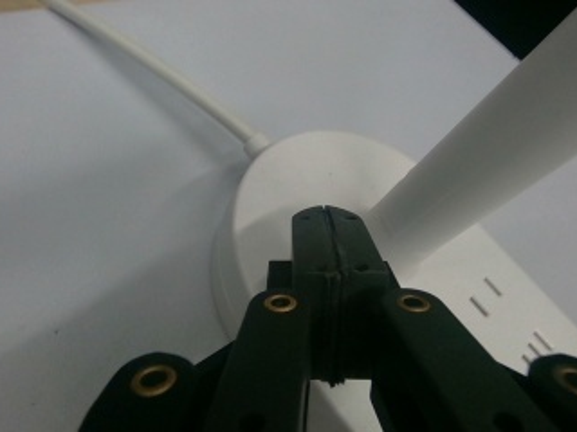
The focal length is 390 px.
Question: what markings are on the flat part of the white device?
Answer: small groups of short grey lines

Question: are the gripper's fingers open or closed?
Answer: the gripper's fingers are closed together.

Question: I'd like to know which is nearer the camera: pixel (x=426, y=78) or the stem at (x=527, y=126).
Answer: the stem at (x=527, y=126)

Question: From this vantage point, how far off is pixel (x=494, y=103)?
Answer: 0.082 m

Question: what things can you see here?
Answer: black gripper, white device with a post, white cable, pale tabletop

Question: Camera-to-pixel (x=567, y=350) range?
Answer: 0.137 m

